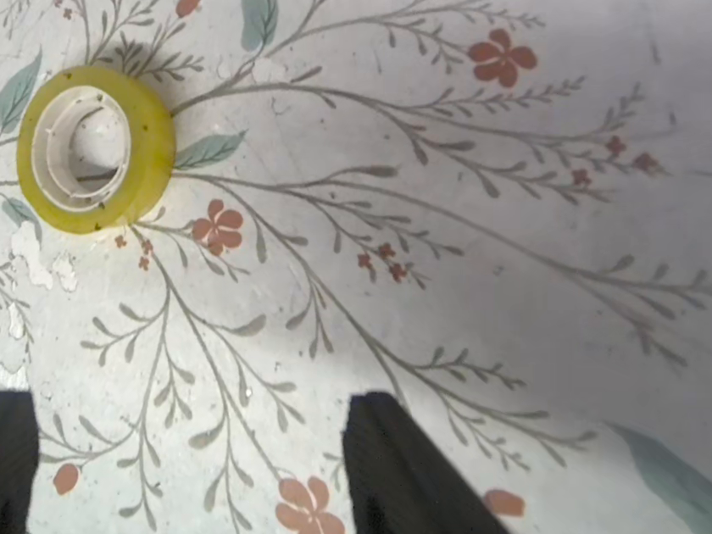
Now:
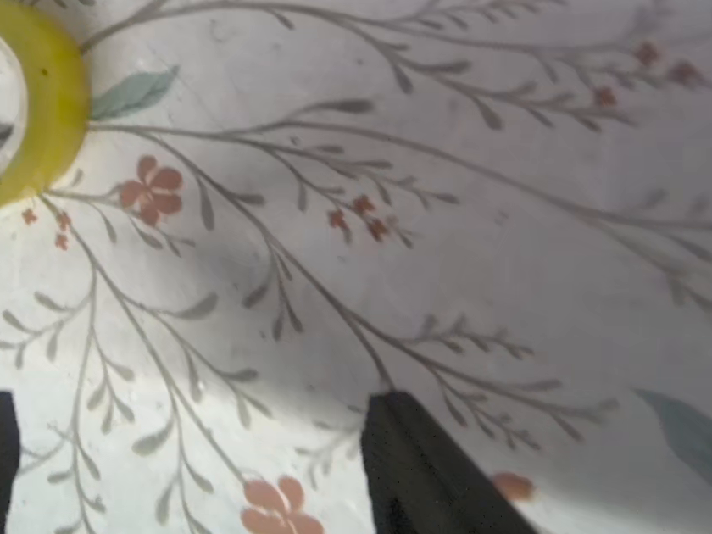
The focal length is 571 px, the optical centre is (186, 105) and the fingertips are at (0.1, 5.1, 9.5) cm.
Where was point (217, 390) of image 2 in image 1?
[261, 397]
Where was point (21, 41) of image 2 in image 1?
[130, 104]
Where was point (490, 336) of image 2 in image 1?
[488, 368]
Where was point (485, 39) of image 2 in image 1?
[485, 125]
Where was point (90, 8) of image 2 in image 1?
[180, 82]
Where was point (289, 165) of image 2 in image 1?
[328, 214]
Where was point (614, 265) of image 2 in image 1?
[592, 315]
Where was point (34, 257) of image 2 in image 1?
[121, 274]
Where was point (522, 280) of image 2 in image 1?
[515, 323]
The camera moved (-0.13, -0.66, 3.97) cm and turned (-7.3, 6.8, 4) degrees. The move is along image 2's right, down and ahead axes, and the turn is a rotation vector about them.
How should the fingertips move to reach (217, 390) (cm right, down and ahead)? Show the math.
In image 1: (261, 397)
Lens distortion: small
Without the rotation = (261, 397) rotated by (7.3, -6.8, -4) degrees = (207, 305)
Parallax in y = 305 - 390 = -85 px
Pixels from centre = 305 - 105 = 200 px
Depth = (focal length * move down - pixels from centre * move ahead) / parallax = (571 * (-0.66) - 200 * 3.97) / (-85) = (-376.86 - 794) / (-85) = -1170.86 / (-85) = 13.8 cm
Right of the camera: about 0.7 cm
Down from the camera: about 6.4 cm
Offset = (right, down, depth) - fingertips = (0.7, 6.4, 13.8) - (0.1, 5.1, 9.5) = (0.6, 1.3, 4.3) cm
Would closing now pinch that exact spot? no
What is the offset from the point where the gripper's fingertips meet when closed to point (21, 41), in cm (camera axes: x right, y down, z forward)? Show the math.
In image 1: (130, 104)
Lens distortion: small
Without the rotation = (130, 104) rotated by (7.3, -6.8, -4) degrees = (57, 37)
Parallax in x = 57 - 21 = 36 px
Pixels from centre = 57 - 186 = -129 px
Depth = (focal length * move right - pixels from centre * move ahead) / parallax = (571 * (-0.13) - (-129) * 3.97) / 36 = (-74.23 - (-512.13)) / 36 = 437.9 / 36 = 12.2 cm
Right of the camera = (x - centre x) * depth / focal length = (21 - 186) * 12.2 / 571 = -3.5 cm
Down from the camera = (y - centre y) * depth / focal length = (41 - 105) * 12.2 / 571 = -1.4 cm
Offset = (right, down, depth) - fingertips = (-3.5, -1.4, 12.2) - (0.1, 5.1, 9.5) = (-3.6, -6.5, 2.7) cm
Would closing now pinch that exact spot? no
